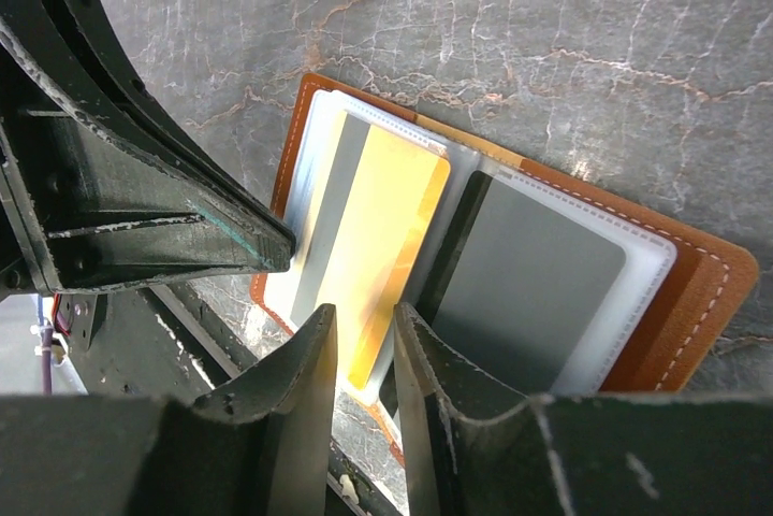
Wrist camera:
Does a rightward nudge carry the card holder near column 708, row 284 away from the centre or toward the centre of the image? Away from the centre
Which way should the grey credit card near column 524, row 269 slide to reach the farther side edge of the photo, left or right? Left
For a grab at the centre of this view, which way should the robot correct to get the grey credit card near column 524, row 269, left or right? Right
